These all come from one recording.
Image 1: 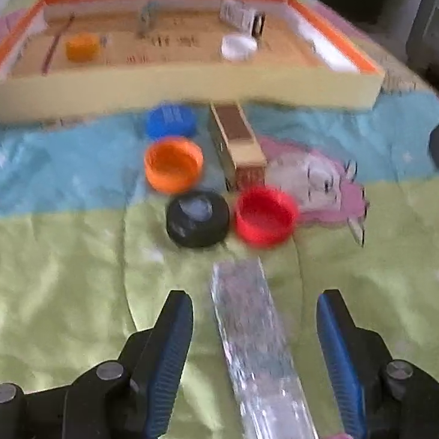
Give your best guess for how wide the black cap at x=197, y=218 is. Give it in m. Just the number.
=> 0.030
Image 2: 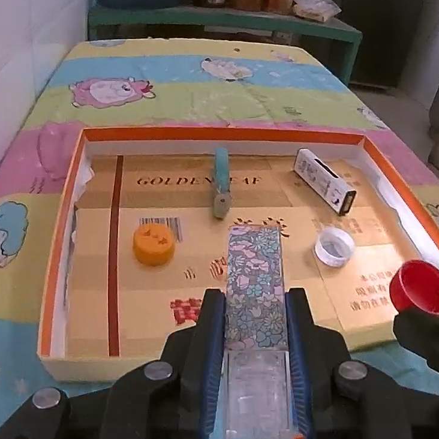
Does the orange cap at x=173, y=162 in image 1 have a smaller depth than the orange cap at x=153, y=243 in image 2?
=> Yes
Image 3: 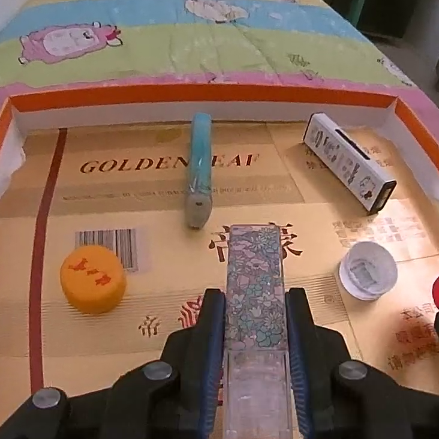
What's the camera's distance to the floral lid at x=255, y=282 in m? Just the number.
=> 0.121
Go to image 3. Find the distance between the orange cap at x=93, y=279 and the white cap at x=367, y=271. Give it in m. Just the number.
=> 0.133
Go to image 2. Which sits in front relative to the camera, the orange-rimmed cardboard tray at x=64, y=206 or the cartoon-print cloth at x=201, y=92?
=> orange-rimmed cardboard tray
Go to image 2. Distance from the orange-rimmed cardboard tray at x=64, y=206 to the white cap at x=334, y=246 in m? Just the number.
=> 0.208
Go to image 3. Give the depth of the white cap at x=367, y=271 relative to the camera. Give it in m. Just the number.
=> 0.184
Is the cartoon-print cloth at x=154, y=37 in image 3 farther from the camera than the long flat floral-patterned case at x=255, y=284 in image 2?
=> Yes
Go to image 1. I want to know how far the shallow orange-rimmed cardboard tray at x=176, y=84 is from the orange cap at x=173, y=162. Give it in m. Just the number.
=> 0.059
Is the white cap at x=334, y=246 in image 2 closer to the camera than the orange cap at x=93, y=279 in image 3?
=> No
